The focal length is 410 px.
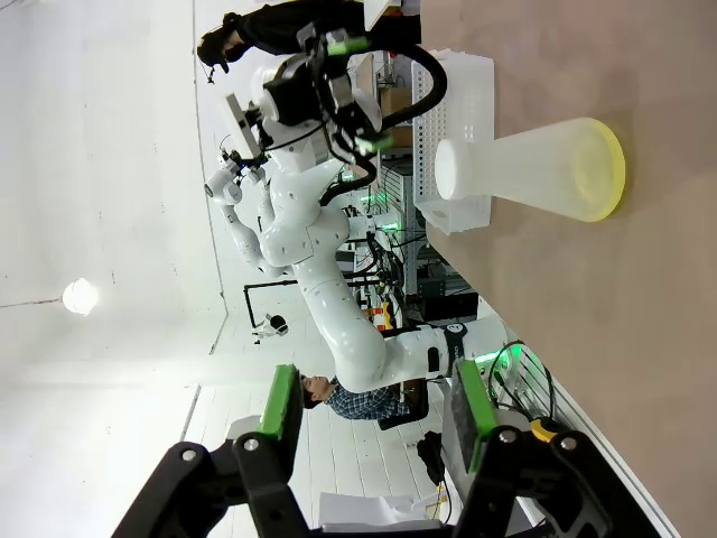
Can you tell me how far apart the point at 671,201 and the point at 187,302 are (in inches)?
214.07

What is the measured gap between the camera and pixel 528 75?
0.448m

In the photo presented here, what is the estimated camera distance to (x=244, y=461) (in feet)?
0.303

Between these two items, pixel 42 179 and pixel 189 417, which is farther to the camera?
pixel 42 179

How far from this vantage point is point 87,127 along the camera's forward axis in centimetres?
399.5

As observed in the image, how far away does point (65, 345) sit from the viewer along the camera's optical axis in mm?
4283

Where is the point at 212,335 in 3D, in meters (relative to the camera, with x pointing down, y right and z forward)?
(0.765, -1.848, 4.762)

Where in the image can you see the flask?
[528,172]

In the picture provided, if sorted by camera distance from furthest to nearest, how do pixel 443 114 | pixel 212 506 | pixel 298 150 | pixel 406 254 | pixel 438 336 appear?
pixel 406 254 > pixel 438 336 > pixel 443 114 > pixel 298 150 > pixel 212 506

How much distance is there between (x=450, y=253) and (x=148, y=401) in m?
3.743

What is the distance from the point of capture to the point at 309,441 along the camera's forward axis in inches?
124.27

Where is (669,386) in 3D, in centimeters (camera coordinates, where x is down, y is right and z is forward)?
(9.8, 27.0, 27.2)

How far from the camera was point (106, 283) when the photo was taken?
4.713 metres

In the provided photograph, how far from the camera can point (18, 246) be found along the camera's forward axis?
407.6 centimetres

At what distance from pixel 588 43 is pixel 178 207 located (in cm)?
497.8

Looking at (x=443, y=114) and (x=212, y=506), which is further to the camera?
(x=443, y=114)

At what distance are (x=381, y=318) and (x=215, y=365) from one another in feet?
8.975

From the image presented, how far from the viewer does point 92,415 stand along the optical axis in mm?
3200
